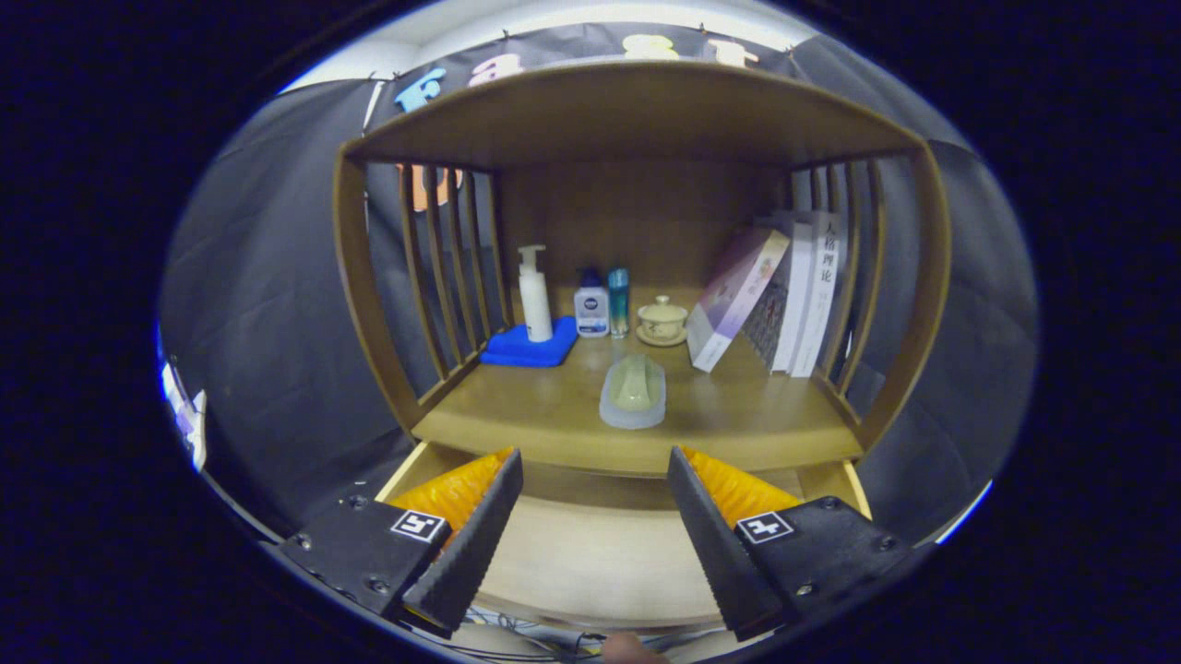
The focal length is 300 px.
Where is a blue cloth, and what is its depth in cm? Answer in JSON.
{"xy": [514, 351], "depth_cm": 45.9}
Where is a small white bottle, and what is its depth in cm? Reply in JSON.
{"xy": [535, 298], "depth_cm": 48.2}
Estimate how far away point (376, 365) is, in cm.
24.8
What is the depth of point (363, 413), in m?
0.84
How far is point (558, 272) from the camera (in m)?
0.54
